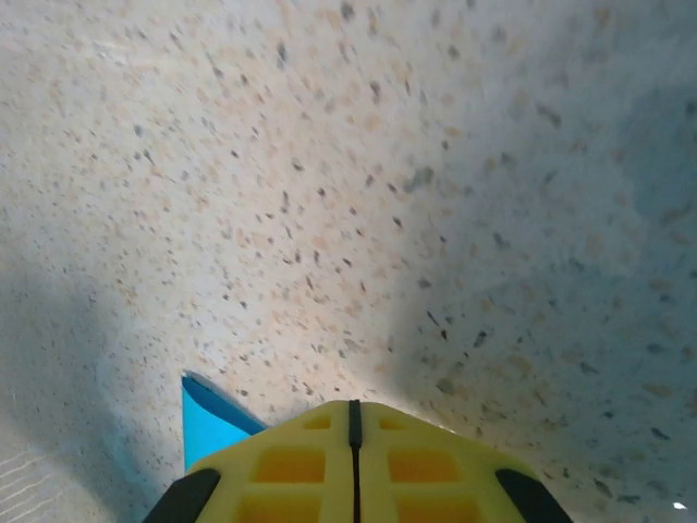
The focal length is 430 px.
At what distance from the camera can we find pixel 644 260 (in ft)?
0.215

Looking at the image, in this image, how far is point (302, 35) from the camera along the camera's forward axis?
0.315ft

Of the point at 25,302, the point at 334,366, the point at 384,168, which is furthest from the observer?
the point at 25,302

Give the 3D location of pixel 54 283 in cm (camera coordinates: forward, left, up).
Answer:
(22.6, 15.8, -1.0)

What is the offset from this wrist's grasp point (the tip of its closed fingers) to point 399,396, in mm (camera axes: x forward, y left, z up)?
(7, -10, 4)

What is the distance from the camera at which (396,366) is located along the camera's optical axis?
0.324 ft

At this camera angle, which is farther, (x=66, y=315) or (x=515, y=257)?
(x=66, y=315)

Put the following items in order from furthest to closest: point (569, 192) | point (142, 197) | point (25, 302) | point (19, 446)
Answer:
point (19, 446) → point (25, 302) → point (142, 197) → point (569, 192)

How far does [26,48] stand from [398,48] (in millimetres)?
192

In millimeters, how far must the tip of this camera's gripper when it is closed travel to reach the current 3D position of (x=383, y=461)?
28

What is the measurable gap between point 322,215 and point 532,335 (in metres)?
0.053

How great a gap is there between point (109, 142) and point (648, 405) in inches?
7.09

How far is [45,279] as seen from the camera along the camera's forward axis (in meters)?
0.234

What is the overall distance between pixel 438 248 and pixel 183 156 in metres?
0.089

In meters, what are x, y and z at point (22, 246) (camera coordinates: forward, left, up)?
(0.246, 0.191, 0.011)

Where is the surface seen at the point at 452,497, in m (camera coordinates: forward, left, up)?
(0.057, -0.014, -0.031)

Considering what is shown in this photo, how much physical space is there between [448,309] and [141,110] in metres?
0.121

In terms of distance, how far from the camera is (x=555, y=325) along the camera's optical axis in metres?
0.076

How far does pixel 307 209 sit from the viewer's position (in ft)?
0.347

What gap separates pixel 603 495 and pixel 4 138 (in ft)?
0.978

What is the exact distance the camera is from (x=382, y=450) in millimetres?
69

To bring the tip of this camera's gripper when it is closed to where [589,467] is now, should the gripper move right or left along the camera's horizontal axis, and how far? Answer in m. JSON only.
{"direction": "right", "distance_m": 0.042}

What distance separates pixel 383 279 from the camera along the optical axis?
9.6 cm

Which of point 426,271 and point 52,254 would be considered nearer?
point 426,271

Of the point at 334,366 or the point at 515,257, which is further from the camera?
the point at 334,366

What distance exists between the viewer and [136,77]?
13.9cm

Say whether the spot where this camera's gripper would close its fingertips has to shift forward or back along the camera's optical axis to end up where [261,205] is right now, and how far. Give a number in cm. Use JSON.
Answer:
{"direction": "forward", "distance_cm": 2.2}
